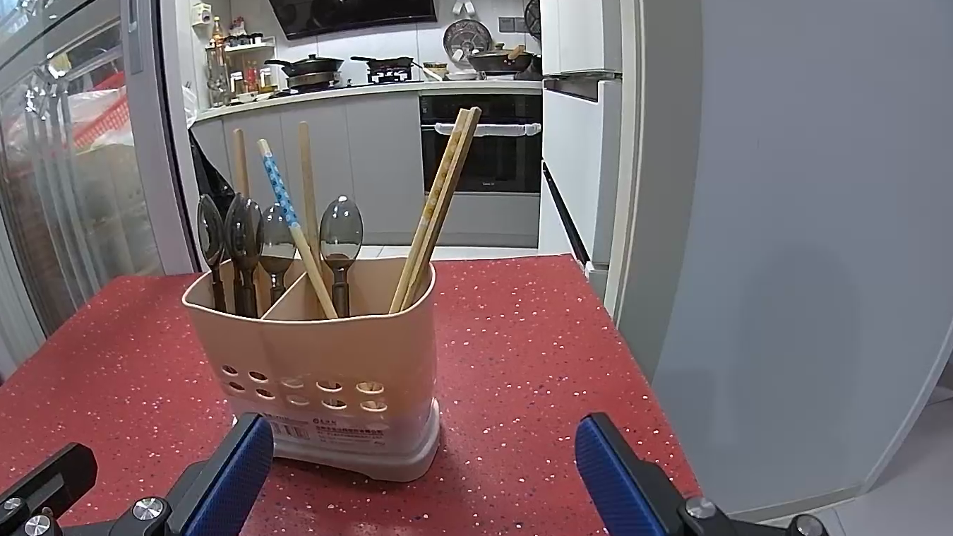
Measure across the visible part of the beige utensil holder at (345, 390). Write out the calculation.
Actual size ≈ 12.2 cm
Edge pixels: (309, 284), (312, 461)
Size in pixels = sqrt((312 - 309)^2 + (461 - 284)^2) = 177 px
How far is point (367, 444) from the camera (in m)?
0.27
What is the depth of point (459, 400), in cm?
35.1
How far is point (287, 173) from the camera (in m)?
2.05
